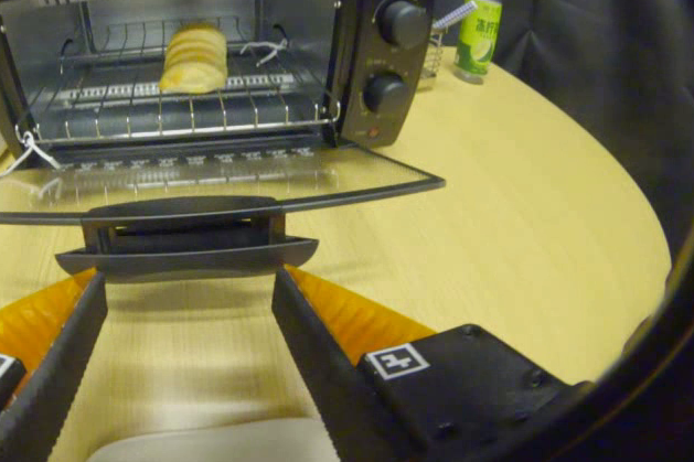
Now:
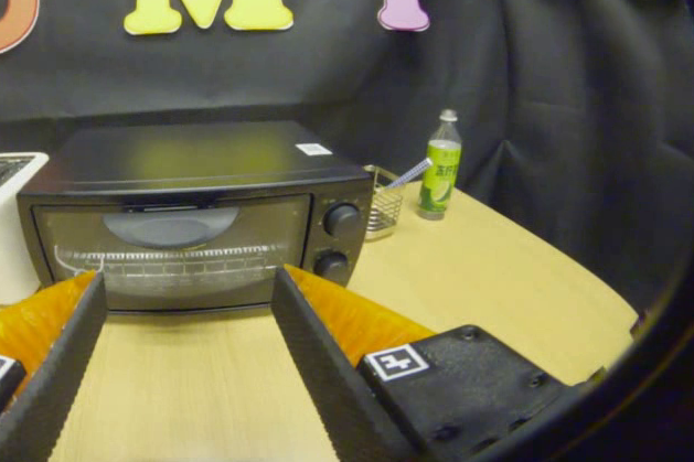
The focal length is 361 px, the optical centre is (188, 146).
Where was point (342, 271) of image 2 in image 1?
[399, 100]
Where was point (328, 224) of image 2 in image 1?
[383, 25]
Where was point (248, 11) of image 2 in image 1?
out of view
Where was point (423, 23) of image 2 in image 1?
out of view
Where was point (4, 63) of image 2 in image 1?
out of view
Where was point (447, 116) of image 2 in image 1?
out of view
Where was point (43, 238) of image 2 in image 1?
out of view
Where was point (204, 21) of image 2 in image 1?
out of view
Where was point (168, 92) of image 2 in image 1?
out of view
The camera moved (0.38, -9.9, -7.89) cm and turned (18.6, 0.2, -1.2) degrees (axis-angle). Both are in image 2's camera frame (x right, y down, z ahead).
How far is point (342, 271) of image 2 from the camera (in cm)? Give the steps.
Same point in image 1: (399, 100)
Lens distortion: too large to triangulate
Depth by eye ≈ 31.3 cm
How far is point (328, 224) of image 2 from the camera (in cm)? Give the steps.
Same point in image 1: (383, 25)
Lens distortion: too large to triangulate
Depth by eye ≈ 29.6 cm
